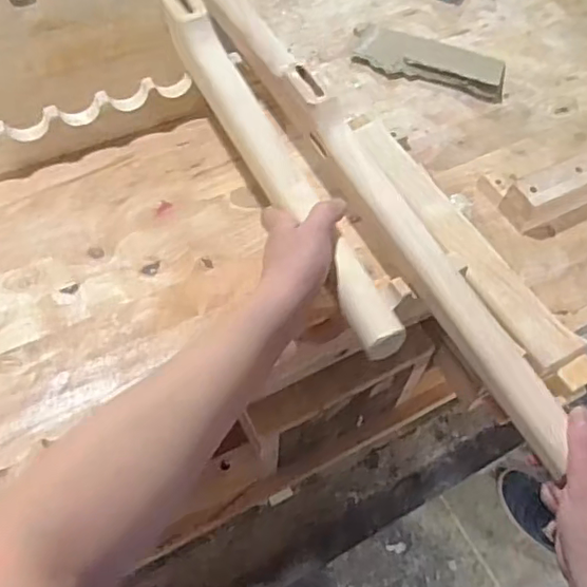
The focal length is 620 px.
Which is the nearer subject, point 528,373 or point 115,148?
point 528,373

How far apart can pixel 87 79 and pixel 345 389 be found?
500mm

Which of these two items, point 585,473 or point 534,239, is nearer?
point 585,473

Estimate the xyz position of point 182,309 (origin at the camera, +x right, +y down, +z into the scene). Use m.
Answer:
(-0.099, 0.014, 0.554)

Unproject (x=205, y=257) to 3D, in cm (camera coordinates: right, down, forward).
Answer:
(-8.3, -3.5, 58.4)

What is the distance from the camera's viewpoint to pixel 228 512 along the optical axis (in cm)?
64.0

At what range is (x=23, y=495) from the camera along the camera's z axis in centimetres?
33.4

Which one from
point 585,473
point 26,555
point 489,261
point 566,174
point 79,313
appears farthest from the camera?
point 566,174

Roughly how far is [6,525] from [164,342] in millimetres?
233

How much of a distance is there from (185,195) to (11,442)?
27.3 centimetres

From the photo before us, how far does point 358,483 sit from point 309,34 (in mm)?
724

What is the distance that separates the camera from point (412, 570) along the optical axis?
4.346 feet

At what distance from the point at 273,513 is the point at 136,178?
37.0 cm

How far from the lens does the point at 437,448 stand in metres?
0.693

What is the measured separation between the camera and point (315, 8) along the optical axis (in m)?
1.050

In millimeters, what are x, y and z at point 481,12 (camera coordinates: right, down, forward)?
(333, -498, 1068)

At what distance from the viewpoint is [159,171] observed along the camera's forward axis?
2.075 feet

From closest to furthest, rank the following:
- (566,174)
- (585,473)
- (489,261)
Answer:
(585,473), (489,261), (566,174)

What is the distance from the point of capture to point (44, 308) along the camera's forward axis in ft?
1.807

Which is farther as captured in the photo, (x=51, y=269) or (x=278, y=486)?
(x=278, y=486)

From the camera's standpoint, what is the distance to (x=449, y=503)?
4.516 feet

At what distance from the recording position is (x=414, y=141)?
0.905m

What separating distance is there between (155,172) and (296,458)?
0.326 m
